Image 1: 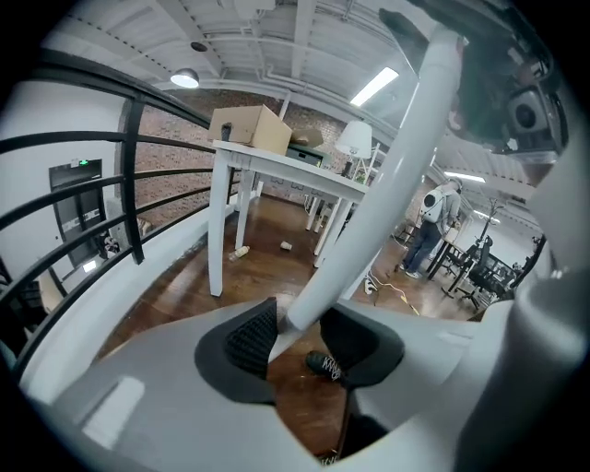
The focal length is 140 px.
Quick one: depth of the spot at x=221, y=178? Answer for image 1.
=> About 45.3 centimetres.
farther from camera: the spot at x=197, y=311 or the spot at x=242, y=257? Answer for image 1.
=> The spot at x=242, y=257.
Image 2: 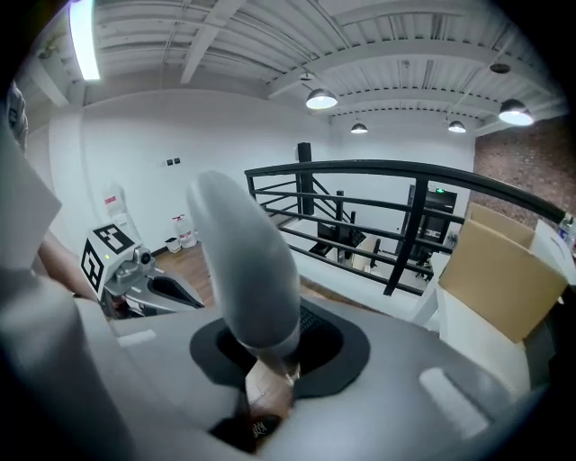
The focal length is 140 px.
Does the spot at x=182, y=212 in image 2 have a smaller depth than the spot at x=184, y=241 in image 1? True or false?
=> False.
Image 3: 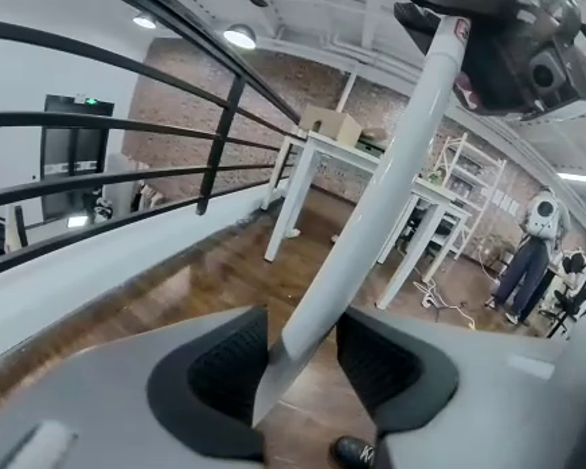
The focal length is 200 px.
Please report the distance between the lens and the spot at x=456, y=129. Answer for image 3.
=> About 300.6 centimetres.
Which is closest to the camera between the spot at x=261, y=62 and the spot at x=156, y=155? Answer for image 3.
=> The spot at x=261, y=62.
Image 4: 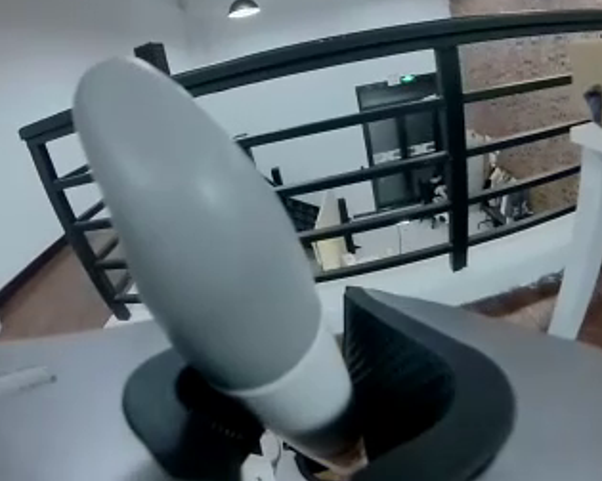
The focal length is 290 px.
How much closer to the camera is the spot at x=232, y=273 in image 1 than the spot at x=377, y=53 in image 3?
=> 179.1 centimetres.
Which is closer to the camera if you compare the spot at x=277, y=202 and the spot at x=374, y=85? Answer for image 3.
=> The spot at x=277, y=202.
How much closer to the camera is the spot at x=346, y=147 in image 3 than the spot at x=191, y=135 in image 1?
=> 171.0 centimetres.
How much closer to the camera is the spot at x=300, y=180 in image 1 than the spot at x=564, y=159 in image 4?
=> 260.8 centimetres.
